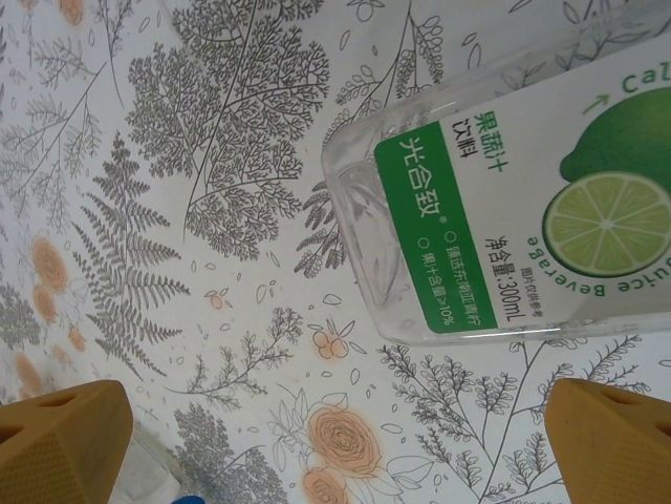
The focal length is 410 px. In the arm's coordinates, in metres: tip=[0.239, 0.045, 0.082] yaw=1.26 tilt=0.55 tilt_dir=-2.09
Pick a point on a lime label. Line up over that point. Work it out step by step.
Lime label: at (504, 198)
Where the gripper would land: (437, 286)
Gap right in the picture: about 0.025 m
Gap up in the picture: about 0.043 m
Picture right, in the arm's axes = (cos(yaw), sin(yaw)) = (cos(1.26), sin(1.26)) = (0.306, 0.952)
Picture up, in the arm's axes = (-sin(yaw), cos(yaw)) = (-0.952, 0.306)
Move = gap right * picture right + gap up * picture up = 0.025 * (0.306, 0.952) + 0.043 * (-0.952, 0.306) = (-0.033, 0.037) m
Goal = tip + move = (0.239, 0.045) + (-0.033, 0.037) = (0.206, 0.082) m
Distance to move = sqrt((-0.033)^2 + 0.037^2) = 0.050 m
Lined up to begin with (within 0.02 m)? 0.050 >= 0.02, so no
